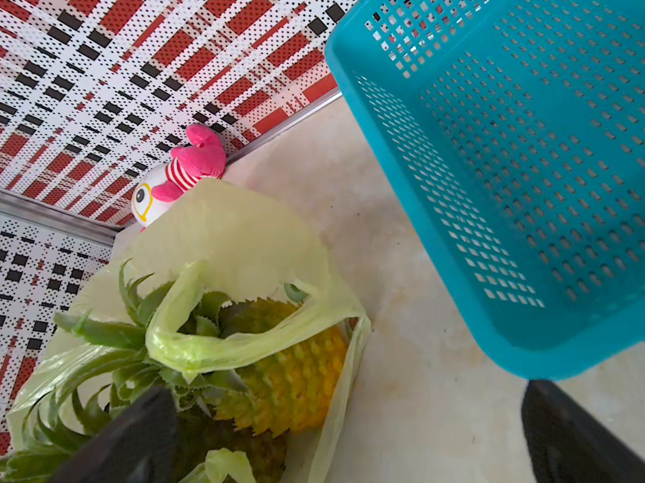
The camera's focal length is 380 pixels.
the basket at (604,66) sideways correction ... right: 0.214m
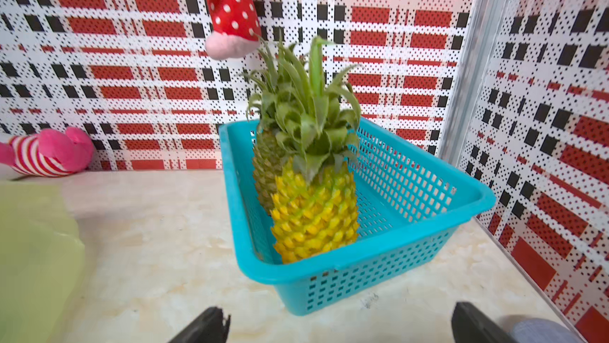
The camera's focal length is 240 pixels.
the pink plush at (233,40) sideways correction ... left: 0.149m
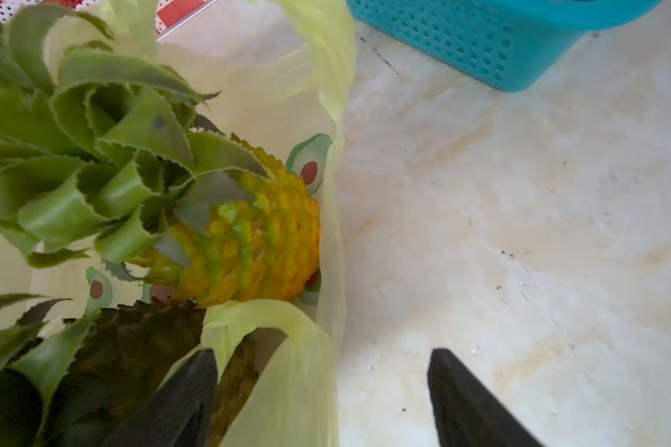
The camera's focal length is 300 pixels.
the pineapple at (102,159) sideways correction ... left: 0.067m
